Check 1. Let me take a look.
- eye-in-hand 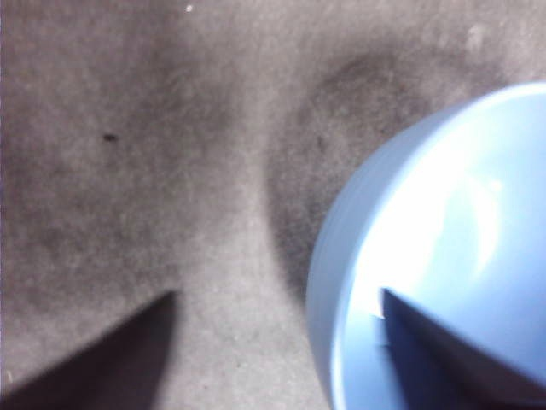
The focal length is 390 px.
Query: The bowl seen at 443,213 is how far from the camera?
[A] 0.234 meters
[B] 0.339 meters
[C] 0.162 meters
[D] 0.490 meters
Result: [C] 0.162 meters
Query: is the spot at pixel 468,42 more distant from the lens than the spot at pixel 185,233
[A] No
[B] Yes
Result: [B] Yes
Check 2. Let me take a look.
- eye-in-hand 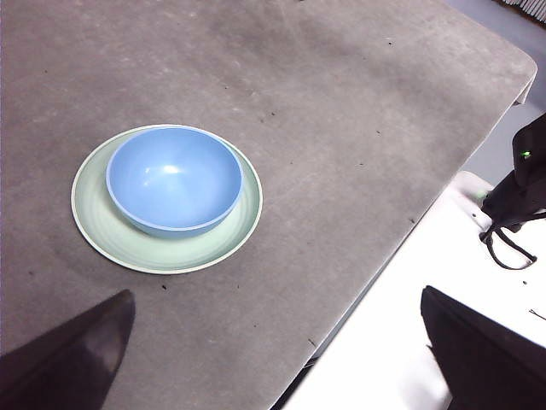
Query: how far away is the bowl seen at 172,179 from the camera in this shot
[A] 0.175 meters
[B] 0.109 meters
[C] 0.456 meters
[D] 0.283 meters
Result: [C] 0.456 meters
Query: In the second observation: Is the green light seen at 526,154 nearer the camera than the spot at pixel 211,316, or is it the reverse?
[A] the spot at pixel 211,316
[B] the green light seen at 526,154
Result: [A] the spot at pixel 211,316
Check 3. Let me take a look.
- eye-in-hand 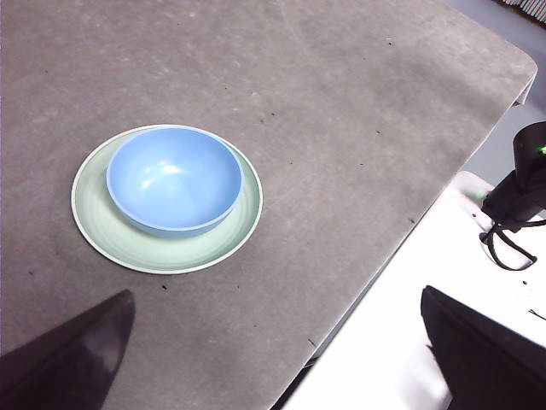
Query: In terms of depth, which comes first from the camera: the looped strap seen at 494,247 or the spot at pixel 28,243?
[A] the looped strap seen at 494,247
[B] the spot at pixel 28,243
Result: [B] the spot at pixel 28,243
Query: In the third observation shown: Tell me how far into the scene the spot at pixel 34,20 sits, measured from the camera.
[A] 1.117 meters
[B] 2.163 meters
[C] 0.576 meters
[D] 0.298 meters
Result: [C] 0.576 meters
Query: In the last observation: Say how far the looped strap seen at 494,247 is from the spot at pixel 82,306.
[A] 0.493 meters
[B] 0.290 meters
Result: [A] 0.493 meters
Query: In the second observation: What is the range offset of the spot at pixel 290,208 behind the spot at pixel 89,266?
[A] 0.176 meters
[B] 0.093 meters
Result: [B] 0.093 meters
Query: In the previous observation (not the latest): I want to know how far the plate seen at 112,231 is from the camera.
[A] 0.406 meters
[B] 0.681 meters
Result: [A] 0.406 meters
